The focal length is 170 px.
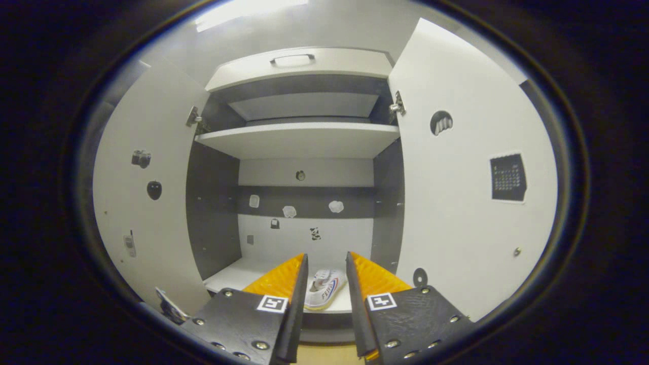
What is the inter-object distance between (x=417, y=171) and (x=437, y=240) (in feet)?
0.46

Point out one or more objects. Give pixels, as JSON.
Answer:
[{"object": "handle", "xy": [292, 56]}, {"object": "shelved shoe", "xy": [324, 290]}]

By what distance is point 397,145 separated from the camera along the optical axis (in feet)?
1.18

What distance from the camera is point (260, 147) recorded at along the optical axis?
0.46 m

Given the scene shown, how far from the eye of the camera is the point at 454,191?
0.16 m

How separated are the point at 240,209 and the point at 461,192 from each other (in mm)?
680

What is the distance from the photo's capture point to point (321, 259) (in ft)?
1.85

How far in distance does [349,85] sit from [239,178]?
1.815 ft

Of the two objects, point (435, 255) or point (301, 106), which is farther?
point (301, 106)

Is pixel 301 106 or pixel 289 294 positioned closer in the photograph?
pixel 289 294

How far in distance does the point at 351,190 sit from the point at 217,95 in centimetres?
60.9

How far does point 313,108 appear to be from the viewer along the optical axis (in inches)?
20.43

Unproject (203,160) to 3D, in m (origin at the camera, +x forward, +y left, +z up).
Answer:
(0.391, 0.377, 0.091)

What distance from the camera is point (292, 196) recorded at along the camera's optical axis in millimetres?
591

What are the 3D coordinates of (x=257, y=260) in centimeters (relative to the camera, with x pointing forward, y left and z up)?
(57.4, 28.7, -35.6)

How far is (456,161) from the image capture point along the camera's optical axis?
5.95 inches

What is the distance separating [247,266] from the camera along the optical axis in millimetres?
504

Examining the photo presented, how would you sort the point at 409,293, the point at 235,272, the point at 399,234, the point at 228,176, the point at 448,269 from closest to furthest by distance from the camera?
1. the point at 409,293
2. the point at 448,269
3. the point at 399,234
4. the point at 235,272
5. the point at 228,176
